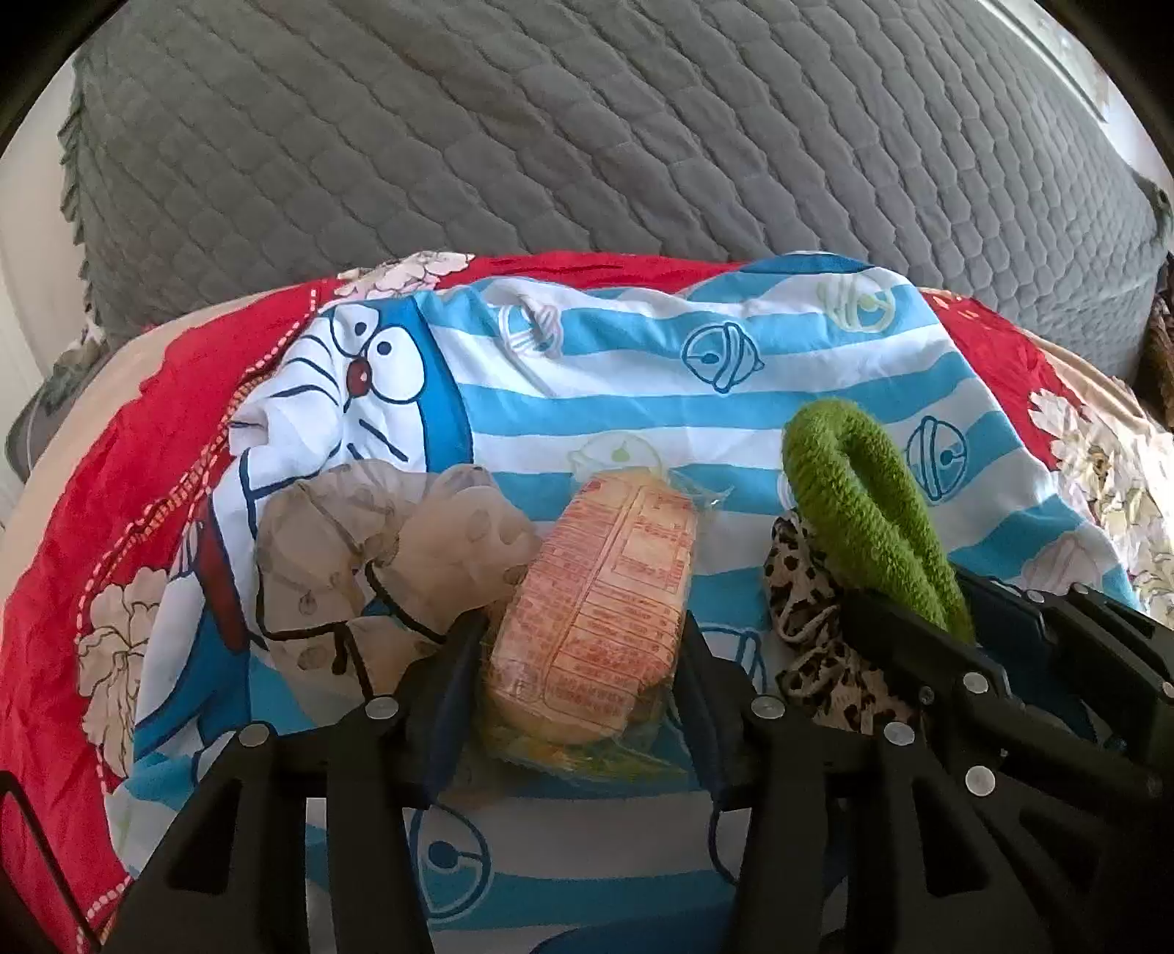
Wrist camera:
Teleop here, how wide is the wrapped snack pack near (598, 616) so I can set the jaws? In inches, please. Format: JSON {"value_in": 1.6}
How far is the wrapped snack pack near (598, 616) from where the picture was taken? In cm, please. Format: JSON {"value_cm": 9.9}
